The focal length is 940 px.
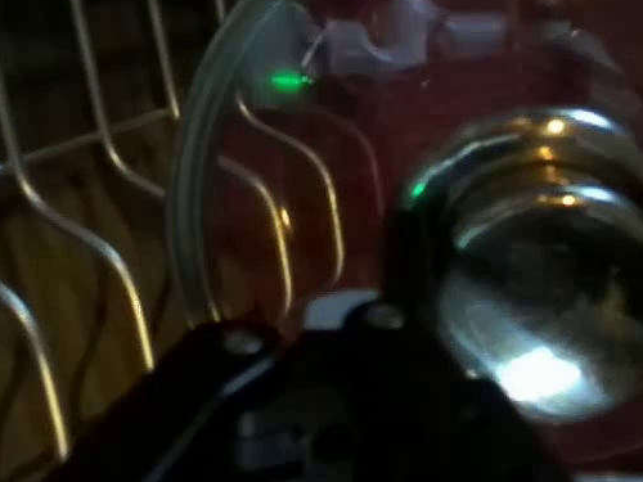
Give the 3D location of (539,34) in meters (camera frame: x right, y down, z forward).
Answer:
(0.042, -0.040, 0.176)

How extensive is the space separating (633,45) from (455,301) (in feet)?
0.202

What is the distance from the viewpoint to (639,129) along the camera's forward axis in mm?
179

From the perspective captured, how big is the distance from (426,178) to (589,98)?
0.123ft

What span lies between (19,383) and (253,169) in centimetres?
11.3

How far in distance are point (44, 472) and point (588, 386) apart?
170 mm

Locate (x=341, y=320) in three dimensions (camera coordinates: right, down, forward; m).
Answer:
(0.003, 0.011, 0.128)

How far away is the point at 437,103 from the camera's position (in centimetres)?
18.3

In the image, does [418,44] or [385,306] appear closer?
[385,306]

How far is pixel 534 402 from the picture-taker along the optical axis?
0.549 ft

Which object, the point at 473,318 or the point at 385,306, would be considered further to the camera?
the point at 473,318

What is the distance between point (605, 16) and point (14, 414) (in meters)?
0.188

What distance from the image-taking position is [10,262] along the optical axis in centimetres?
26.3

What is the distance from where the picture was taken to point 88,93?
28.3cm

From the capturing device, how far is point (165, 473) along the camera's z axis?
0.319ft

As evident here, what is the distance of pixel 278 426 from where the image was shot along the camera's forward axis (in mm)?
118

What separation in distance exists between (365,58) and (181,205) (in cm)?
4.9

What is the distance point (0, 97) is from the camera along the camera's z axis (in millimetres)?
253

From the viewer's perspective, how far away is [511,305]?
0.162 m

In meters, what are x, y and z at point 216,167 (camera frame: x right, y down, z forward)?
(-0.021, -0.015, 0.195)
